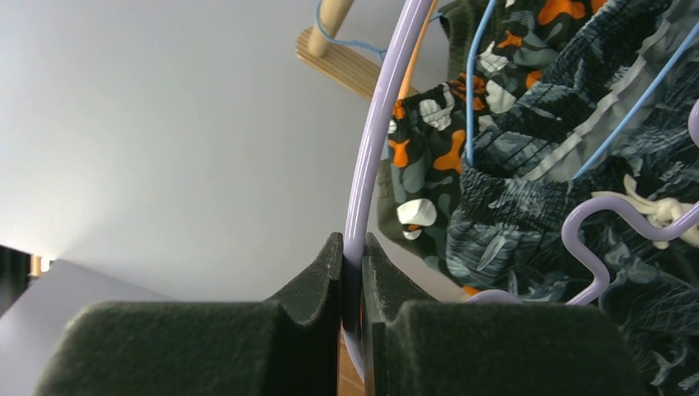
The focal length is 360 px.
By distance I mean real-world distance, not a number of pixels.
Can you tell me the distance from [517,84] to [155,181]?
708 millimetres

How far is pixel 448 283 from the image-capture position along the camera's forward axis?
2.840ft

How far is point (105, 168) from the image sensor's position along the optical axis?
0.721m

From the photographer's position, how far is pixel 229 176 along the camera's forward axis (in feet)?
2.377

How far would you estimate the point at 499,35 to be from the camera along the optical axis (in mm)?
302

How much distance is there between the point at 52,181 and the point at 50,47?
0.290 metres

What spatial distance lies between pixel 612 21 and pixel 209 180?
686 mm

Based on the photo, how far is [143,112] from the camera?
2.143ft

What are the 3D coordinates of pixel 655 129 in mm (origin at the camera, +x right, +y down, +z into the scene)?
(222, -55, 261)

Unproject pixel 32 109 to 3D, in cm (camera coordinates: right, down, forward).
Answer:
(-59.7, -17.5, 65.2)

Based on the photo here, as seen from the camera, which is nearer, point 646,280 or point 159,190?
point 646,280

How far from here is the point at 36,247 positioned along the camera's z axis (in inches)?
33.42

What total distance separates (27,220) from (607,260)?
1081 mm

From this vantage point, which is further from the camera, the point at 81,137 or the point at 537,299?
the point at 81,137

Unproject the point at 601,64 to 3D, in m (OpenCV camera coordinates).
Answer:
(0.174, -0.099, 0.252)

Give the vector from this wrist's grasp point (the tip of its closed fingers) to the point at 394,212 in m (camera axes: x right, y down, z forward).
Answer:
(0.050, -0.005, 0.303)

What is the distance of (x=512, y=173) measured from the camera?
0.929 feet

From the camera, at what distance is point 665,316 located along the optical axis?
252 millimetres

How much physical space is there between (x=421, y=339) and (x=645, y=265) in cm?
31.7

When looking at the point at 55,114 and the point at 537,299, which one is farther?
the point at 55,114

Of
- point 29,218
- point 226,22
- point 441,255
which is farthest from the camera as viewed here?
point 29,218

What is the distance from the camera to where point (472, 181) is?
25.7 cm

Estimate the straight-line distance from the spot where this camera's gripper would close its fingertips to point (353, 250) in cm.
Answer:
3.3

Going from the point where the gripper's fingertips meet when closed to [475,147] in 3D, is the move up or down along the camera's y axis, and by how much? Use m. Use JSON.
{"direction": "up", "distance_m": 0.059}

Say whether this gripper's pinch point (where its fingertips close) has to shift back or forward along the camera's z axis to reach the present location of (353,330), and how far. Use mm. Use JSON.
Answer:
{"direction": "back", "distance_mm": 50}

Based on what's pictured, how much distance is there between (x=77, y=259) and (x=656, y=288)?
1093mm

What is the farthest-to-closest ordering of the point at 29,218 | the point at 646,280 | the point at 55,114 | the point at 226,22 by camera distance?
the point at 29,218, the point at 55,114, the point at 226,22, the point at 646,280
